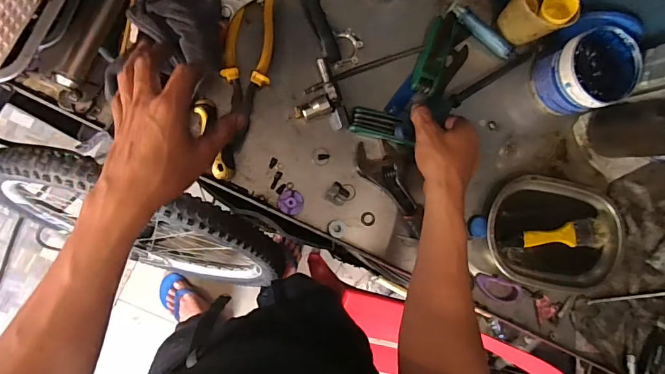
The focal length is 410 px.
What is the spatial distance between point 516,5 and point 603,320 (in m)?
0.485

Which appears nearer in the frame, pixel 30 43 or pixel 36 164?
pixel 30 43

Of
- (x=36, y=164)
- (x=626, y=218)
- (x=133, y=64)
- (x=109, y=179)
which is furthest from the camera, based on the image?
(x=36, y=164)

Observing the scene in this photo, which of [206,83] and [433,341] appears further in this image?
[206,83]

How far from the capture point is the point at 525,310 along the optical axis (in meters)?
0.608

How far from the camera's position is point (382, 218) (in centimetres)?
57.7

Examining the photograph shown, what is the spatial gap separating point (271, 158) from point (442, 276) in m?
0.269

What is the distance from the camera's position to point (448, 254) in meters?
0.434

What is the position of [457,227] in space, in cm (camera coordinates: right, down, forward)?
(13.4, 4.3, 44.4)

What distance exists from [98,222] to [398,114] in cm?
40.1

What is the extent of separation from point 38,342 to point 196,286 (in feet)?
3.468

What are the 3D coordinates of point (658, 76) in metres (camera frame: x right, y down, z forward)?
(0.418, -0.141, 0.529)

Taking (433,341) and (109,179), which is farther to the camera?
(433,341)

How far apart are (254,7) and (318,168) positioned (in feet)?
0.757

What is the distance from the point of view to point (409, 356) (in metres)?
0.430

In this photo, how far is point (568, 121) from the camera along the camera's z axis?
63.2 centimetres

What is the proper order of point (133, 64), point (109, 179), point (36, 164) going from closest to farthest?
1. point (109, 179)
2. point (133, 64)
3. point (36, 164)

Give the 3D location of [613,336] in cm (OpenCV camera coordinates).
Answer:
(42.7, 22.7, 62.8)

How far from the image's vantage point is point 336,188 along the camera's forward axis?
54.8cm

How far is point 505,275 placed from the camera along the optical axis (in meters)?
0.592

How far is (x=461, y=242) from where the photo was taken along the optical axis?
441 millimetres

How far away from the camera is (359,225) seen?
1.879 ft

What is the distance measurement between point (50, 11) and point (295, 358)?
43.0 centimetres
